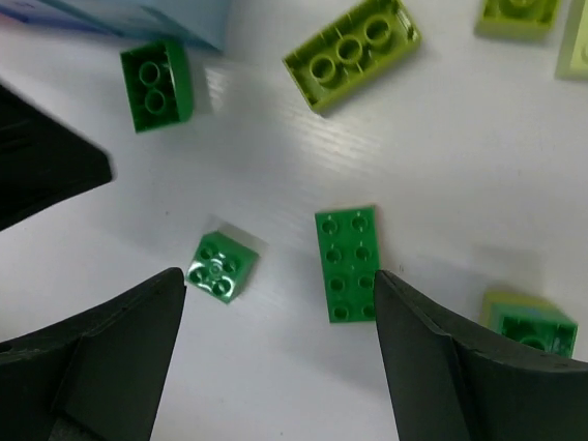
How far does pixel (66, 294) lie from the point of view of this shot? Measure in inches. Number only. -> 11.5
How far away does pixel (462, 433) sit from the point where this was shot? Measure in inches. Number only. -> 2.8
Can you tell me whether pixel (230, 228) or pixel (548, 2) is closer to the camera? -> pixel (548, 2)
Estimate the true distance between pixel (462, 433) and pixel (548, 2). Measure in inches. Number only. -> 7.9
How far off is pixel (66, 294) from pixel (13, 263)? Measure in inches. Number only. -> 2.0
